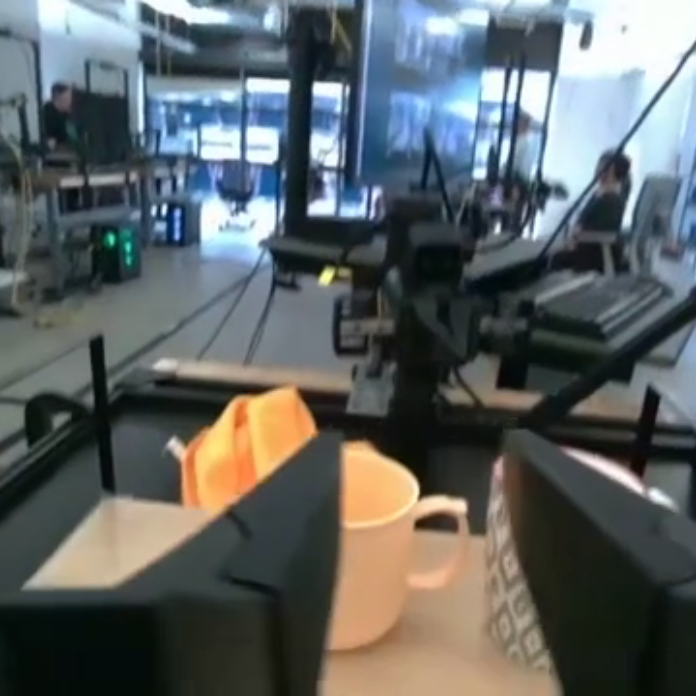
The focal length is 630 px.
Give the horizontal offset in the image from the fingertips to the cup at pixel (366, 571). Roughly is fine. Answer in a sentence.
I need to move sideways to line up with the cup at pixel (366, 571), and the move is 12 millimetres to the left.

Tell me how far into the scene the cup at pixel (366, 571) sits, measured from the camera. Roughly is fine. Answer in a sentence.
The z-distance from the camera to the cup at pixel (366, 571) is 335 millimetres.

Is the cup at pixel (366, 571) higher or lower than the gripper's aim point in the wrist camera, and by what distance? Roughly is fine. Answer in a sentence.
From the hand camera's perspective, the cup at pixel (366, 571) is offset from the gripper centerline by 168 millimetres down.

